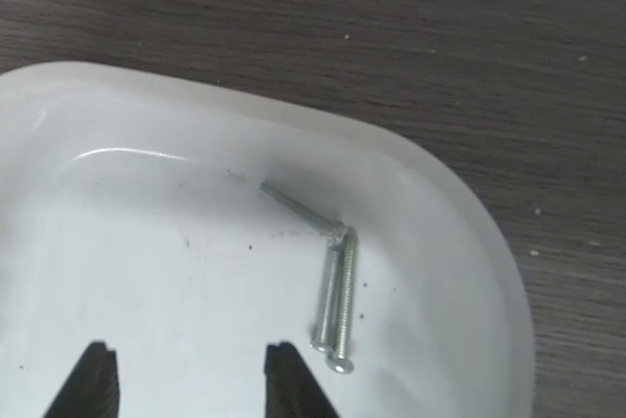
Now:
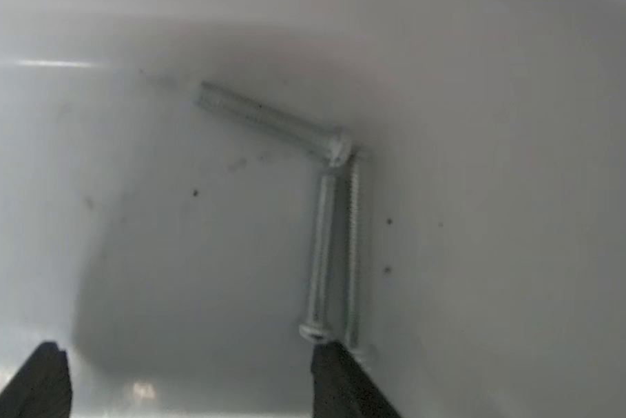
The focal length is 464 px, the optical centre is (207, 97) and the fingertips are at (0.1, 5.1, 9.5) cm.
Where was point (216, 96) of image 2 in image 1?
[270, 193]
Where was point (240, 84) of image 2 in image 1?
[285, 187]
